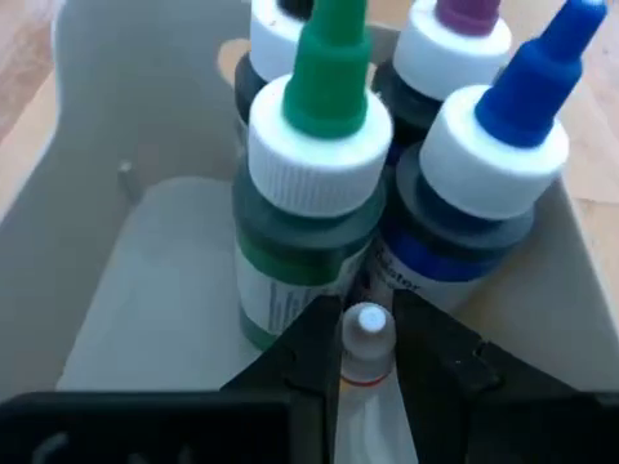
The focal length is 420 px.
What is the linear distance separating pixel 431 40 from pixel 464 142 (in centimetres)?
3.3

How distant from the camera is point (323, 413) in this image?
62 mm

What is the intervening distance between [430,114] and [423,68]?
0.01 meters

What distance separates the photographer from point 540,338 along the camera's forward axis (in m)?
0.10

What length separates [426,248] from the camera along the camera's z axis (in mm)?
98

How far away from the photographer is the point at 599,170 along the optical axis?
236 mm

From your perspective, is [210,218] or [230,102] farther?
[210,218]

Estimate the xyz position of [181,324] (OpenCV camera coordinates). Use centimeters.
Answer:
(-4.6, 3.3, 15.2)

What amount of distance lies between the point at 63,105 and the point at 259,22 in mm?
67

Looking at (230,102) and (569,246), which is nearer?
(569,246)

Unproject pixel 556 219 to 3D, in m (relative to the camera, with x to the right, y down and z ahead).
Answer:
(0.060, -0.003, 0.100)

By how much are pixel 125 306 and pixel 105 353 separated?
0.058ft

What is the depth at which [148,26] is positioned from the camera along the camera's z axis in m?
0.13

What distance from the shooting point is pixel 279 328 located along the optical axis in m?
0.12

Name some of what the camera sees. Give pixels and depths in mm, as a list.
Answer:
- round white cap (365, 326): 98 mm

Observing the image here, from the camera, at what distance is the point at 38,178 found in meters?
0.11

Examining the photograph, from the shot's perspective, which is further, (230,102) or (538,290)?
(230,102)

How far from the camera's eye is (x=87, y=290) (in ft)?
0.48
